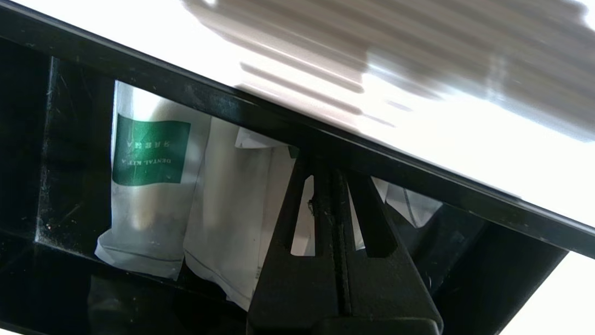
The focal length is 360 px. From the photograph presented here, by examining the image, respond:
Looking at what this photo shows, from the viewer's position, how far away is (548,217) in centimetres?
9.5

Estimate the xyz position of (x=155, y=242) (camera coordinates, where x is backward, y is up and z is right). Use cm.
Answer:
(-16.0, -3.3, -6.4)

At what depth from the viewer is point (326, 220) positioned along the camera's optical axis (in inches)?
3.64

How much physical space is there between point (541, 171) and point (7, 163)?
0.18 meters

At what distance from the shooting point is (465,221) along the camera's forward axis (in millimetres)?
158

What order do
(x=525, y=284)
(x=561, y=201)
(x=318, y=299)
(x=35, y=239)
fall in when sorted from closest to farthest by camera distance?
1. (x=318, y=299)
2. (x=561, y=201)
3. (x=525, y=284)
4. (x=35, y=239)

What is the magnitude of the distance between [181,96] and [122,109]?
0.178 ft

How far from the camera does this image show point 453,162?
92 mm

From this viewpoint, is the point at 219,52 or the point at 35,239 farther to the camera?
the point at 35,239

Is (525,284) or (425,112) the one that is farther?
(525,284)

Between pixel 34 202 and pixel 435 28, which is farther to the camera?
pixel 34 202

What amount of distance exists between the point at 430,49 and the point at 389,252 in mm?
49

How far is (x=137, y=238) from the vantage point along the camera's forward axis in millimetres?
157

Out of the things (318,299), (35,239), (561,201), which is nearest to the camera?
(318,299)

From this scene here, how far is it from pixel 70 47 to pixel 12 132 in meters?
0.08

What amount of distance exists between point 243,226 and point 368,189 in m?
0.06

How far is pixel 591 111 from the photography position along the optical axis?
3.49 inches

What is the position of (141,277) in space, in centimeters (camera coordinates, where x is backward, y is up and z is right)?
(-17.5, -5.4, -7.7)

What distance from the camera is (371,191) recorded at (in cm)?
10.4

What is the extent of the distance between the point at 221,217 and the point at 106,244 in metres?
0.06

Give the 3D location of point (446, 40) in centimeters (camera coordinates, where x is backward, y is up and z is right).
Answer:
(-8.3, 3.0, 3.5)

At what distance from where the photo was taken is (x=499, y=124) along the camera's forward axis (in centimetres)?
8.9

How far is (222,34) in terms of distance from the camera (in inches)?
3.22
